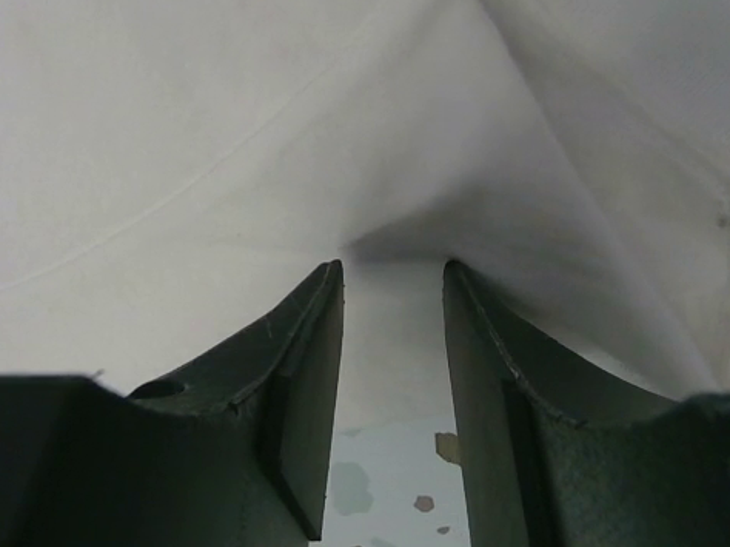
end effector tip to the cloth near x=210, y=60 distance (cm) = 7.0
